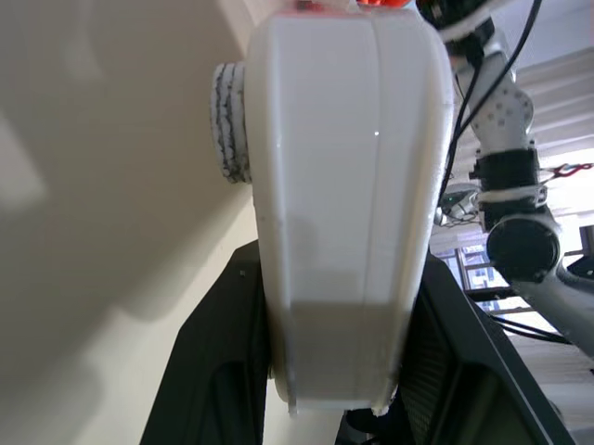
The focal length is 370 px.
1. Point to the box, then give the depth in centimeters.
[343, 186], 5.8 cm
